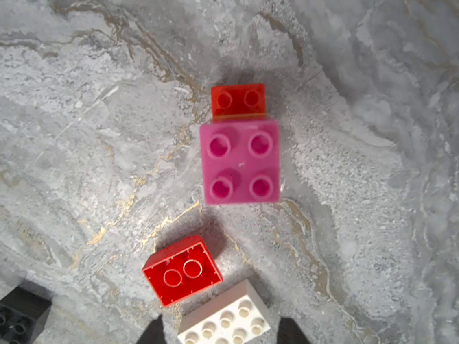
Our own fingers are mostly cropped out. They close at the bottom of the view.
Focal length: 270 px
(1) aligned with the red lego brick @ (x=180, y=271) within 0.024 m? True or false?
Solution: false
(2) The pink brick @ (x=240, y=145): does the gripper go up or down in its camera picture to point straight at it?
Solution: up
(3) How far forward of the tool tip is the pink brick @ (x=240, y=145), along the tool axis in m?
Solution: 0.039 m
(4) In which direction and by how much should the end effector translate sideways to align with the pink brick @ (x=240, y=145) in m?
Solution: 0.005 m to the right
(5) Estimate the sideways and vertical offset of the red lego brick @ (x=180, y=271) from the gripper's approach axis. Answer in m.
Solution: 0.032 m to the left, 0.050 m down
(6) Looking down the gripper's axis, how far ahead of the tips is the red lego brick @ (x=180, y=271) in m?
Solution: 0.081 m
